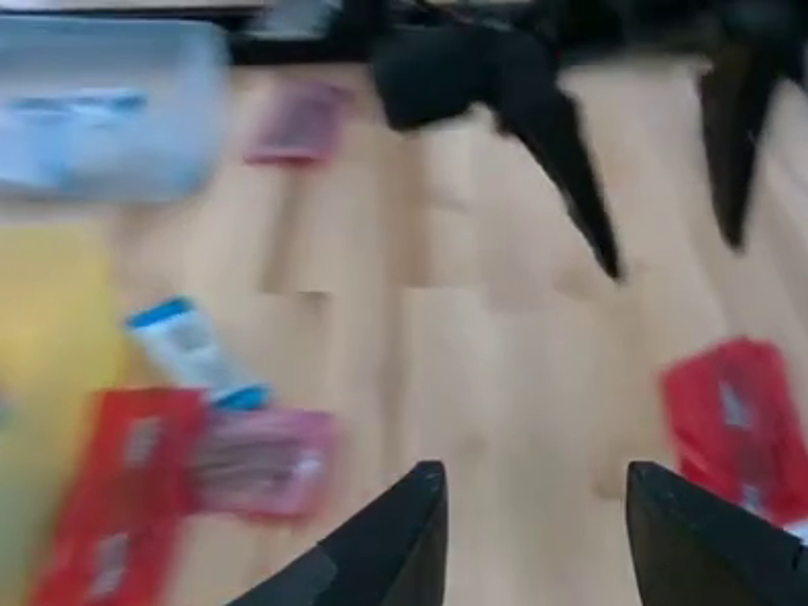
Prompt: What up/down adjustment of the end effector, in its own frame, centers it on the red packet at (127, 496)? Reply in plain English.
Response: To bring the jaws onto the red packet at (127, 496) vertically in the wrist view, the gripper should travel 9.4 cm down.

Prompt: The red packet at (127, 496): how far in front of the fingers, along the direction the hand points? Reply in plain English.
Response: In the pointing direction, the distance still to close between the jaws and the red packet at (127, 496) is 15.6 cm.

Prompt: Is the red packet at (127, 496) to the gripper's left or to its right? Reply in plain English.
Response: The lateral correction needed for the red packet at (127, 496) is to the left.

